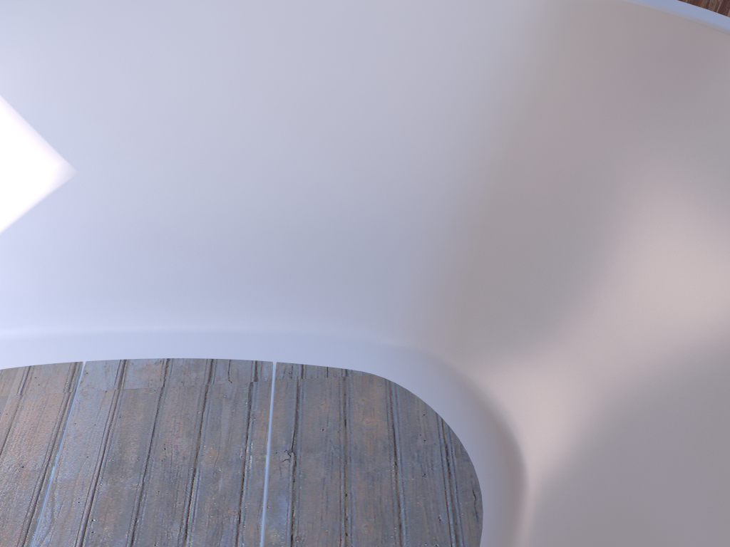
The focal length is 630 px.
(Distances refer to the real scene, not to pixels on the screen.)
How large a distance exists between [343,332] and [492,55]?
0.59m

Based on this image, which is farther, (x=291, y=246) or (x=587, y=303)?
(x=291, y=246)

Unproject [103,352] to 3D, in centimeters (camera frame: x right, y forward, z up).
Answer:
(-53, 129, -16)

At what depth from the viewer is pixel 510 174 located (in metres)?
0.98

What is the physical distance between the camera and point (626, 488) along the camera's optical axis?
87 centimetres

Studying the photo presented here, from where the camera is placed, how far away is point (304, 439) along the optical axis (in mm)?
1147

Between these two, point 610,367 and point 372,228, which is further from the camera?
point 372,228

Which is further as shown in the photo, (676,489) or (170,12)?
(170,12)

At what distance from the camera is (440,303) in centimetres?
116

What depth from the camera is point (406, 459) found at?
43.8 inches

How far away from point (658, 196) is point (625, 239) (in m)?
0.08

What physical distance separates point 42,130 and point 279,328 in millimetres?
547

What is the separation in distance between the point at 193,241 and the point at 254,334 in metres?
0.22

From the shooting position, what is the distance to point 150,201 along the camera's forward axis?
1.14m

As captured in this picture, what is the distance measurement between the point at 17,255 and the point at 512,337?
0.94 metres

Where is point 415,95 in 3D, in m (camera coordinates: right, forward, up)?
(0.08, 0.95, 0.27)

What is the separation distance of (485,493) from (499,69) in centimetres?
68

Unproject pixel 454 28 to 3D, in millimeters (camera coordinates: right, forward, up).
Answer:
(125, 882, 342)

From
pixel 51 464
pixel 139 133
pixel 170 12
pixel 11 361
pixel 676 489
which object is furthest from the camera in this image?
pixel 11 361

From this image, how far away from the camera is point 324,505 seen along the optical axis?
1.07 meters

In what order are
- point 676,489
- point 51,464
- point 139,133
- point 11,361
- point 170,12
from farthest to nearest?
point 11,361 > point 51,464 > point 139,133 > point 170,12 > point 676,489

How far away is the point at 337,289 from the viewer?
1.20 m

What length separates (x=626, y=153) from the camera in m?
0.86
